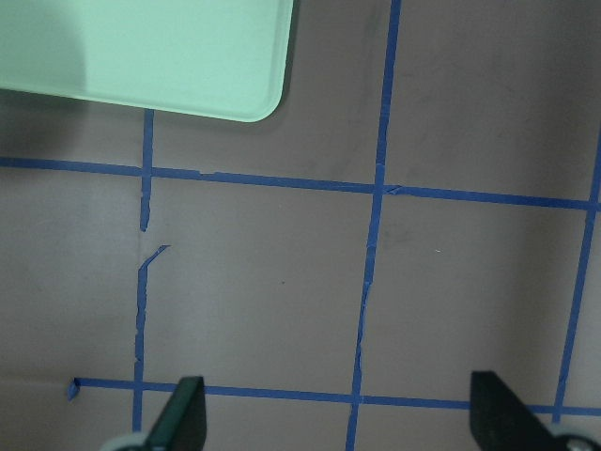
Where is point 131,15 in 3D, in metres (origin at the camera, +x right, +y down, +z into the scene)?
(-0.171, -0.213, 0.436)

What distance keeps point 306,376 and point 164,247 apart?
213mm

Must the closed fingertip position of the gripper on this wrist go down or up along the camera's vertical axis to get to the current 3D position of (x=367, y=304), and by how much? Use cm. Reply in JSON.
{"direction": "down", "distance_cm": 2.8}

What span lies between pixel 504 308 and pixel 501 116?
0.691 feet

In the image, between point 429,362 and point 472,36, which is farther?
point 429,362

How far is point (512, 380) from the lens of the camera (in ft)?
1.640

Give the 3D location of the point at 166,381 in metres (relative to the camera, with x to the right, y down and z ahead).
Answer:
(-0.151, 0.173, 0.488)

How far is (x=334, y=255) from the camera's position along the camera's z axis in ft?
1.561

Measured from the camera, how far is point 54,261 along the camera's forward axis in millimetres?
468

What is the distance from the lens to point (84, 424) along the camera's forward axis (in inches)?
19.35

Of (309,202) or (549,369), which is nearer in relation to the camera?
(309,202)

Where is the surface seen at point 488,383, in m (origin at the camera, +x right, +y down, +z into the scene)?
(0.058, 0.048, 0.134)

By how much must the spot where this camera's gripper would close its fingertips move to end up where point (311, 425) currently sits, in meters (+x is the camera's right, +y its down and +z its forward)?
(-0.001, 0.169, 0.339)

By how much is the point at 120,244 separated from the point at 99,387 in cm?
16.5

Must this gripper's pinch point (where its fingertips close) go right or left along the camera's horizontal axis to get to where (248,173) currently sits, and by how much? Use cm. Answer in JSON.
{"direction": "left", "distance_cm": 6.9}

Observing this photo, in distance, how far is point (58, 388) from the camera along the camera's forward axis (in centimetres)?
48.6

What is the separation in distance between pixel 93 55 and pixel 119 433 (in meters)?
0.412

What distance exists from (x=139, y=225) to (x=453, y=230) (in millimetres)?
339

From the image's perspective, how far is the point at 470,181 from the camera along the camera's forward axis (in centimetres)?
47.0

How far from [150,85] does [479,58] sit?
1.120 feet

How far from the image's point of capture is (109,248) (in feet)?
1.535

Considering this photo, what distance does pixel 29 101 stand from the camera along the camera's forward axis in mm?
447

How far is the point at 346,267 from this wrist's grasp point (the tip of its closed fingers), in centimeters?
32.0

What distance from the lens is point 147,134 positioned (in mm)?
454

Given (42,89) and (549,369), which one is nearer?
(42,89)
